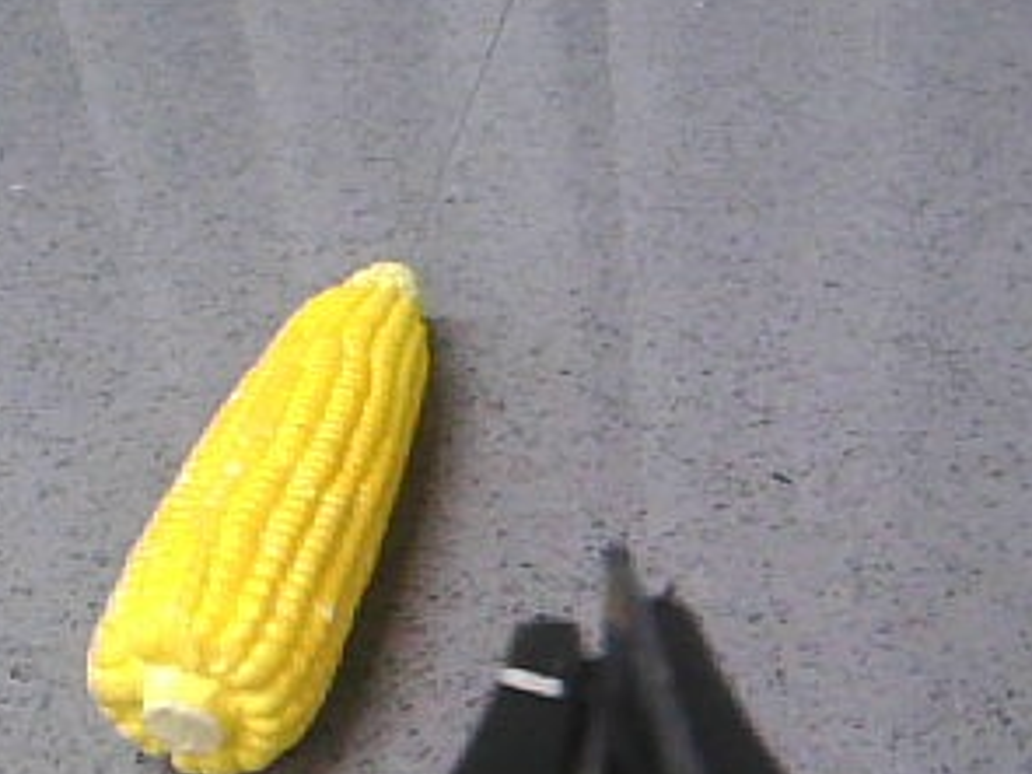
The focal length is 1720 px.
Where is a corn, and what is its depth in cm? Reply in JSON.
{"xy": [215, 656], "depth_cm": 35.2}
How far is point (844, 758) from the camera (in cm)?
36.9
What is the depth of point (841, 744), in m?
0.372
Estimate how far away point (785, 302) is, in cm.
52.1
